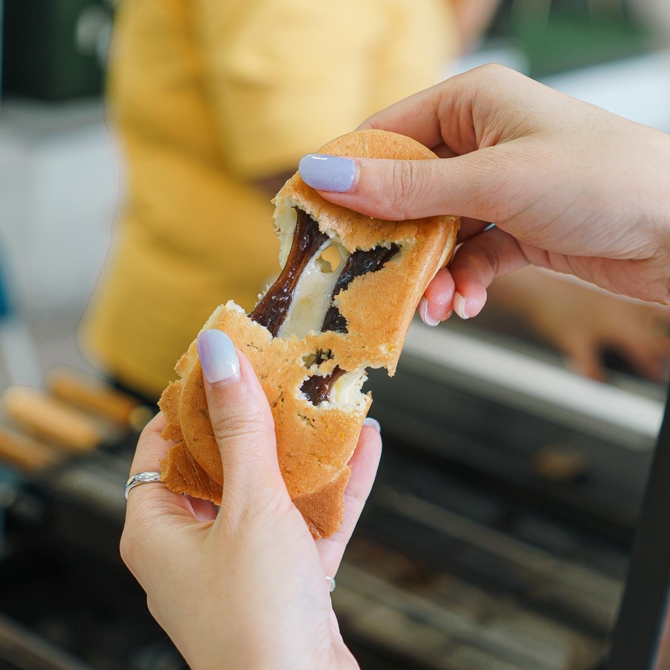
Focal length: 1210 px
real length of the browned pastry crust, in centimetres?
12.0 centimetres

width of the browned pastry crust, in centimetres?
5.3 centimetres

